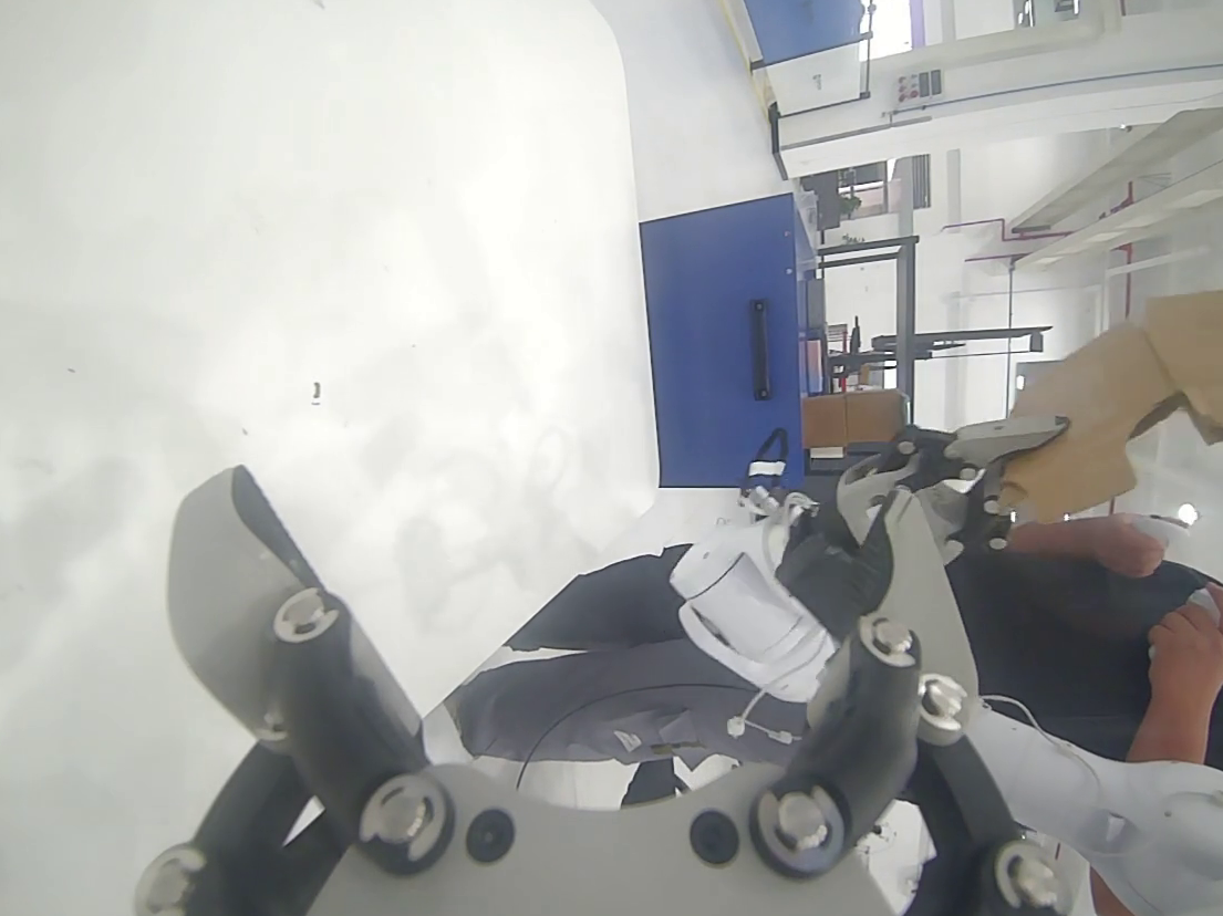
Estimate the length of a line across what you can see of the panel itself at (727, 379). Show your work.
Physical span ≈ 38.4 cm
Edges: (716, 208), (734, 484)
Apparent span = sqrt((734 - 716)^2 + (484 - 208)^2) = 277 px
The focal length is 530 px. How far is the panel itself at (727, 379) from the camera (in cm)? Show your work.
Distance from the camera = focal length * physical span / apparent span = 530 * 38.4 / 277 = 73.5 cm
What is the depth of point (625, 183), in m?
0.66
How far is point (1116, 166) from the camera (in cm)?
482.2
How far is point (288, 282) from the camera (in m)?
0.25
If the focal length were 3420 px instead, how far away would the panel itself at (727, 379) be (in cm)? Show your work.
Distance from the camera = focal length * physical span / apparent span = 3420 * 38.4 / 277 = 474.1 cm
